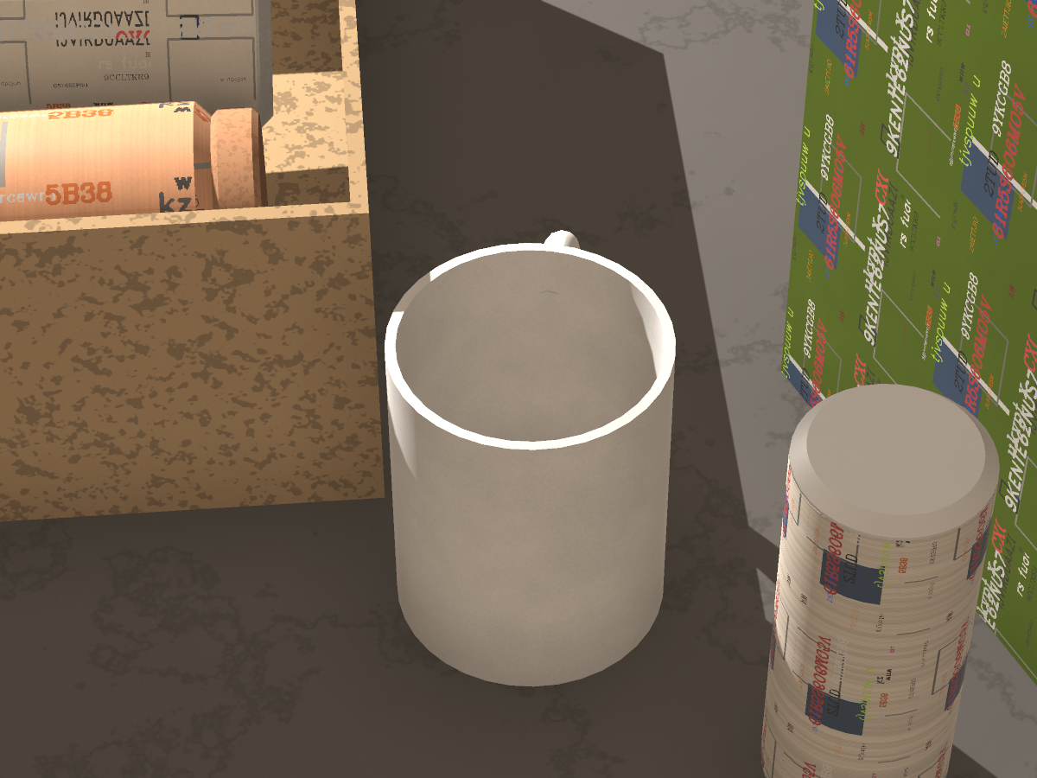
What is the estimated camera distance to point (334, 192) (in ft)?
3.23

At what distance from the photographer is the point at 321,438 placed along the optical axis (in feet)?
2.85

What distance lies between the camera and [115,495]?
879mm

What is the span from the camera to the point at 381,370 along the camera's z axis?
3.044 ft

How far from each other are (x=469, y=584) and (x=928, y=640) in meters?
0.14

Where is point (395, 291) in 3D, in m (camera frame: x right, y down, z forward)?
(-0.041, -0.032, 0.953)

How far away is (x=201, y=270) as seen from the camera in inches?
32.04

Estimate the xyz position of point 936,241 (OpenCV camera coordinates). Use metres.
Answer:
(0.117, -0.041, 0.799)

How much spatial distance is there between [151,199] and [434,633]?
162 mm

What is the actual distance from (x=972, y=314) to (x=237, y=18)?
26.4 cm

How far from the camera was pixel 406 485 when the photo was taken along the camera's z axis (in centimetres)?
80.4

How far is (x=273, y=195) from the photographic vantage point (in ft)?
3.22

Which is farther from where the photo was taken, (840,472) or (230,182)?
(230,182)

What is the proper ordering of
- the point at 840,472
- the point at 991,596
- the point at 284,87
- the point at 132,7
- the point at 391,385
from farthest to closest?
1. the point at 284,87
2. the point at 132,7
3. the point at 991,596
4. the point at 391,385
5. the point at 840,472

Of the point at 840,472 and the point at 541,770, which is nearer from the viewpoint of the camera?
the point at 840,472

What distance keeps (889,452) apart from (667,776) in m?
0.14

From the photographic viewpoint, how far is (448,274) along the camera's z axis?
814 mm
